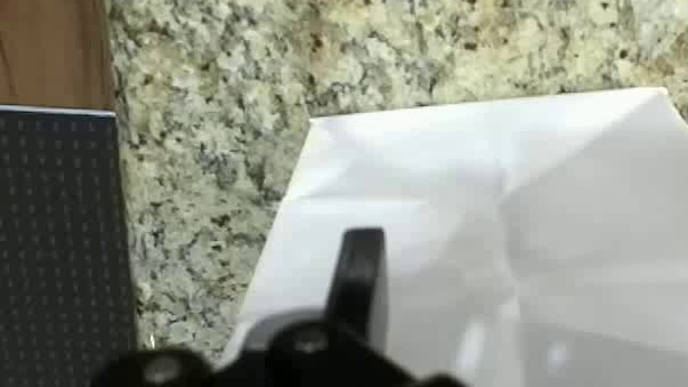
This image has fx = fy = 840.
Between pixel (168, 215) and pixel (579, 332), what's closest to the camera?

Pixel (579, 332).

I'm trying to figure out how much farther back pixel (437, 151) is than pixel (666, 234). Any idea (inches)? Roughly is fine.

Roughly 3 inches.

Determine the distance from pixel (525, 45) to pixel (579, 332). Report lengths in inches. Roughly is fine.

Roughly 6 inches.

Guess how far pixel (525, 45) is from the lens. Report lengths in inches. Roughly is fine.

Roughly 13 inches.

How much distance separates the camera from pixel (631, 183) (inches)? Roughly is fine.

Roughly 10 inches.

Is distance camera to pixel (561, 214) smaller than 4.8 inches? Return a boolean.

False

